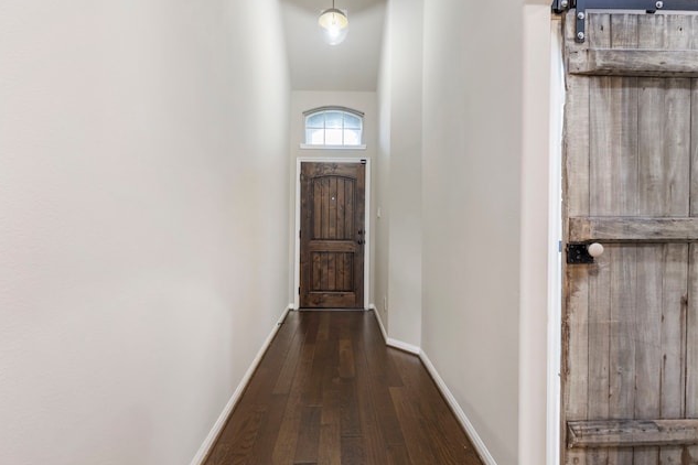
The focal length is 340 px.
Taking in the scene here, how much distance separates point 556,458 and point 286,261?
3.54 meters

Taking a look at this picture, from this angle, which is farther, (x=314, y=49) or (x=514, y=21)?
(x=314, y=49)

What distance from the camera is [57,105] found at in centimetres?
83

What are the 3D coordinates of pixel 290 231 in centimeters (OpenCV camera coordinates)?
(-82, -1, 477)

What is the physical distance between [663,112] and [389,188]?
226 centimetres

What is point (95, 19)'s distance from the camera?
0.94 meters

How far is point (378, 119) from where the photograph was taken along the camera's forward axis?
451 cm

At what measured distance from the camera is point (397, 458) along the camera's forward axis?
173cm

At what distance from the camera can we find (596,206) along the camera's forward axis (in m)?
1.40

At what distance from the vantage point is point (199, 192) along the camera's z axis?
5.52 ft

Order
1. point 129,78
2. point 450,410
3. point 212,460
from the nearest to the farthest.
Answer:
point 129,78, point 212,460, point 450,410

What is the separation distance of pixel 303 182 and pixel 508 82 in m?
3.59

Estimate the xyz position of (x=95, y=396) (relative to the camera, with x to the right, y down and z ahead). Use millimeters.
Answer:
(-717, 463, 958)

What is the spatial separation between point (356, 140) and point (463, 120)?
3.02 metres

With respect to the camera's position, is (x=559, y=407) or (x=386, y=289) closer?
(x=559, y=407)

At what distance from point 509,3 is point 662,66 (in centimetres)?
67

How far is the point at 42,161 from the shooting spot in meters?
0.80

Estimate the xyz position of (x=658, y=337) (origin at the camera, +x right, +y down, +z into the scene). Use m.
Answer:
(1.28, 0.44, 1.40)

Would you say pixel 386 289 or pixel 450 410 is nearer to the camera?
pixel 450 410

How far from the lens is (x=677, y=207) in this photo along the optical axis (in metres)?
1.40

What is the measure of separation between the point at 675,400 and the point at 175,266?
7.08 ft

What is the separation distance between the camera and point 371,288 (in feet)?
15.8

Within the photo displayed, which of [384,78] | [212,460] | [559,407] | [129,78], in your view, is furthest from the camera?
[384,78]
